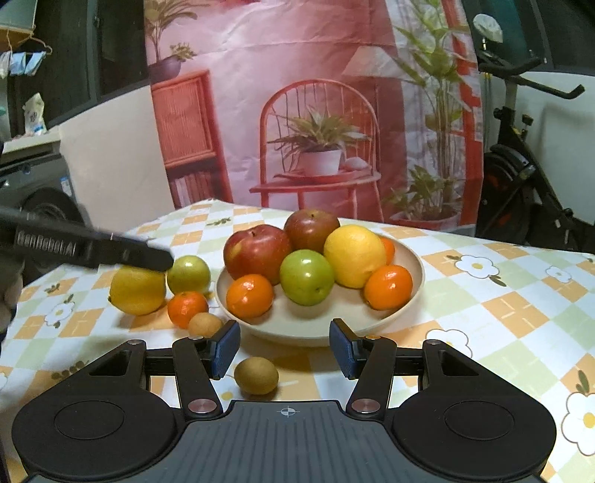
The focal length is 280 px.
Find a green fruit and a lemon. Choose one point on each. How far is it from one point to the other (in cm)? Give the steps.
Green fruit: at (306, 274), depth ≈ 22.0 cm
Lemon: at (354, 250), depth ≈ 22.9 cm
Gap across the image ≈ 4.5 cm
Depth gap = 22.9 − 22.0 = 0.9 cm
Straight-line distance = √(gap across the image² + depth gap²) = √(4.5² + 0.9²) = 4.6 cm
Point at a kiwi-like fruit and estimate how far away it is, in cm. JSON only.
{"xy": [255, 374], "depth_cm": 15.9}
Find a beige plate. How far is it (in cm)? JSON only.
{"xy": [292, 324], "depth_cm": 22.3}
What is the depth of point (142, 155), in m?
1.070
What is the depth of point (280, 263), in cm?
25.2
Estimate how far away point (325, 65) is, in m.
0.730
